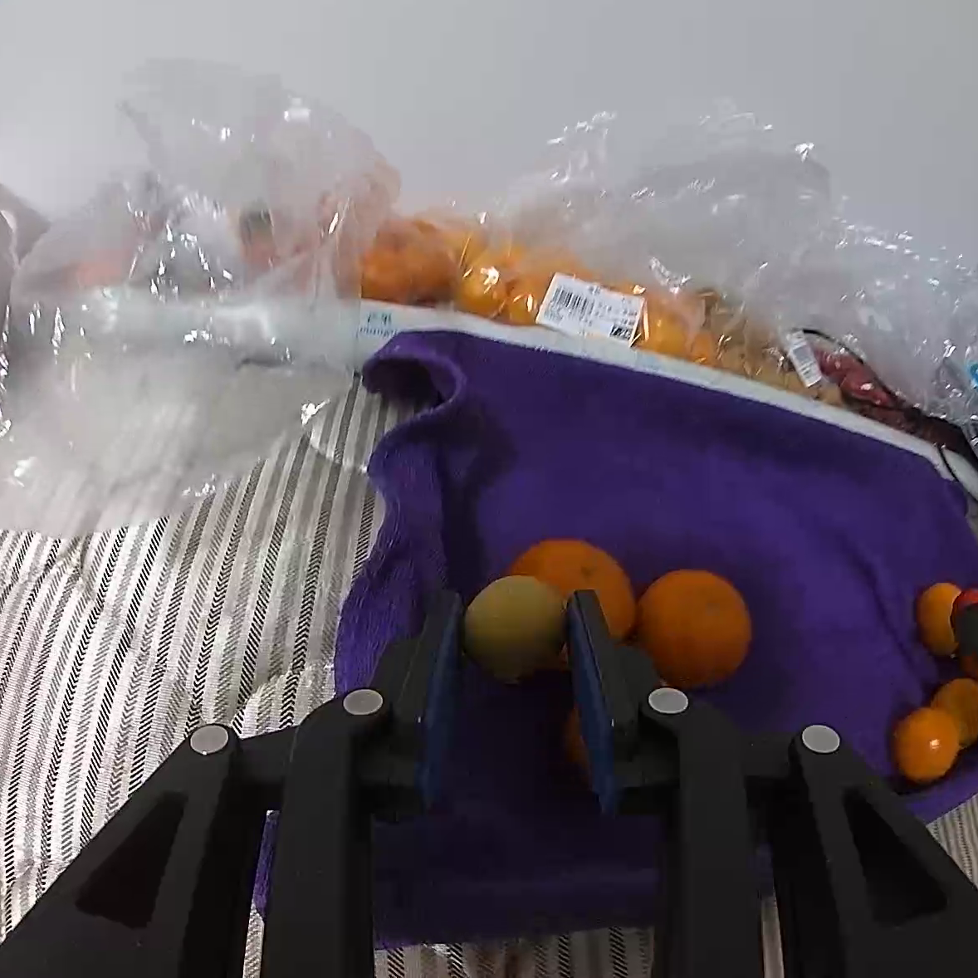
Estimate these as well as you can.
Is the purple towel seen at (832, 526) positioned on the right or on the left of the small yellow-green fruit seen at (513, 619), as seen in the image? right
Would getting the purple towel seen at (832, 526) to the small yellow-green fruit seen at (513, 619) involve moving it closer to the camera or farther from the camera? closer
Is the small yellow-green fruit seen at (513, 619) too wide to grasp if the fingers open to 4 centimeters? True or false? false
